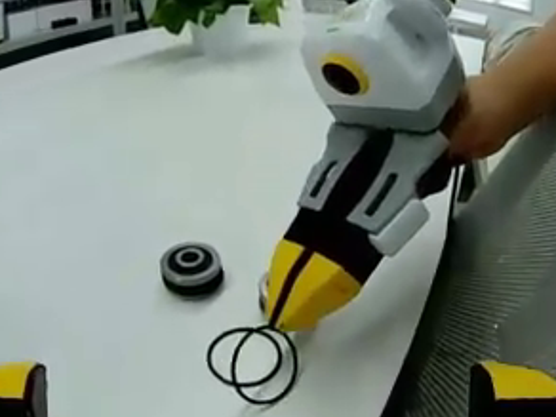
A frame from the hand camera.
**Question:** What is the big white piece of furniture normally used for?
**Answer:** Working at or putting things on

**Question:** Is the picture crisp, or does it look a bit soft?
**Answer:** A bit soft and blurry

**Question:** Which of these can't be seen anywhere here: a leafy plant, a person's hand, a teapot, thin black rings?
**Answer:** Teapot

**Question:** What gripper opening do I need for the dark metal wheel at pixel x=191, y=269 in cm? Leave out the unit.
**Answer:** 4.1

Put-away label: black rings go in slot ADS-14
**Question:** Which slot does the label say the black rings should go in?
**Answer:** The label says the black rings go in slot ADS-14.

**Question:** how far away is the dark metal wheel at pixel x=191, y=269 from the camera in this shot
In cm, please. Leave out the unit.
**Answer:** 26.1

